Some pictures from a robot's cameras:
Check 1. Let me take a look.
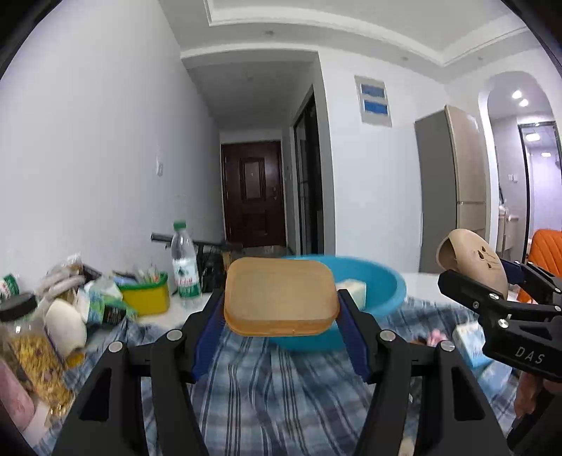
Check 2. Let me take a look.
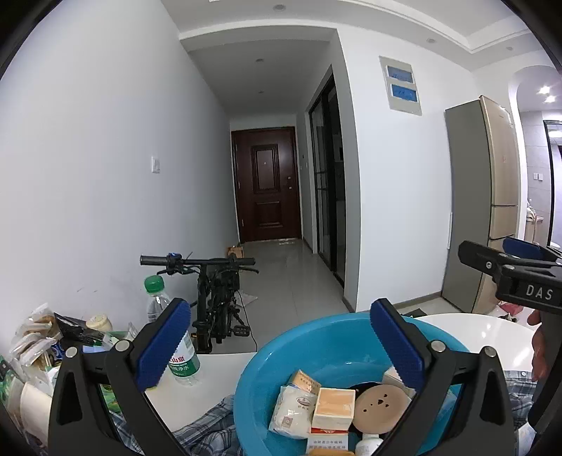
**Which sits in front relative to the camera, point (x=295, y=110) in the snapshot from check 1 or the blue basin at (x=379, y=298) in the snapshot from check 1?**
blue basin at (x=379, y=298) in the snapshot from check 1

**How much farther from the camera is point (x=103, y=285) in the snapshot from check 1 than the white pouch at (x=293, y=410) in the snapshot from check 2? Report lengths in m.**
0.12

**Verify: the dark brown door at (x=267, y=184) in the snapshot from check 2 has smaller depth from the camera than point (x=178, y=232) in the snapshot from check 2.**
No.

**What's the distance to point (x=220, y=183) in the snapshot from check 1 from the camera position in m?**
4.05

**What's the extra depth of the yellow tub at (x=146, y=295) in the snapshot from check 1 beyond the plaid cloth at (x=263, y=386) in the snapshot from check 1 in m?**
0.18

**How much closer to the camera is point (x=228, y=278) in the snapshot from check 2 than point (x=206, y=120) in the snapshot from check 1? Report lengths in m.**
1.27

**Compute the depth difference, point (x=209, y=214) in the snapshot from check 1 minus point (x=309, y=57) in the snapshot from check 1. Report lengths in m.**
1.35

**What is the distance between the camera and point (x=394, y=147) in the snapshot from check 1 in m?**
1.63

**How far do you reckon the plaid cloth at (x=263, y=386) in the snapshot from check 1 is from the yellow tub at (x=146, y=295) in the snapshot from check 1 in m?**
0.36

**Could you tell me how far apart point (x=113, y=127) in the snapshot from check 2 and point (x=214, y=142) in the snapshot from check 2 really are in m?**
2.05

